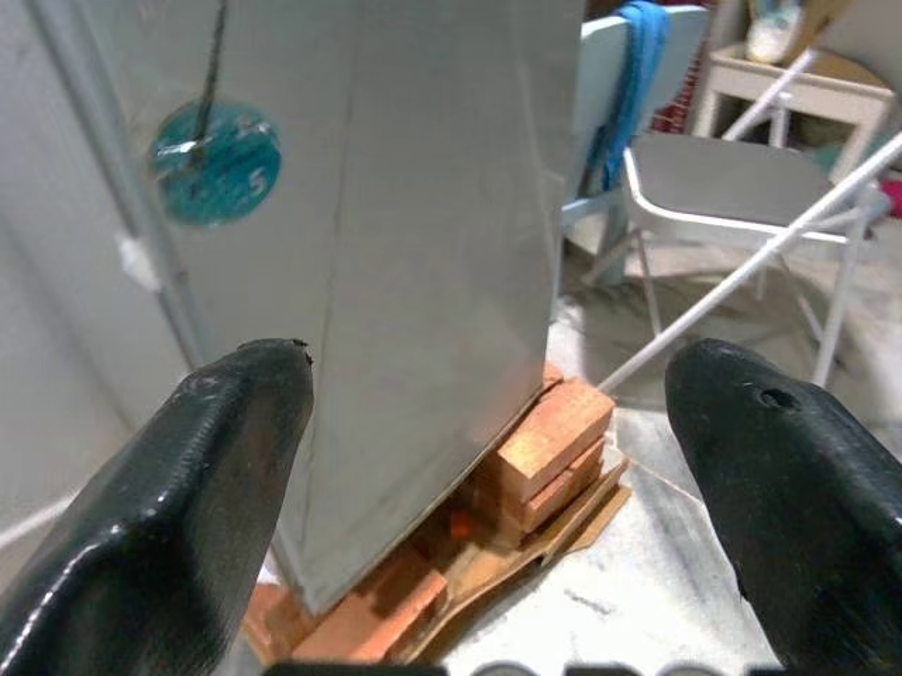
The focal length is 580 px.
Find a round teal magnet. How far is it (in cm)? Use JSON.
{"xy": [214, 182], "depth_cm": 31.3}
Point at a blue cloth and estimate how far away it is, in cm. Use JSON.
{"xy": [637, 71], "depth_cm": 101.4}
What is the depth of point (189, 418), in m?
0.07
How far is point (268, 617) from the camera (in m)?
0.66
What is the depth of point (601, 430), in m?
0.90
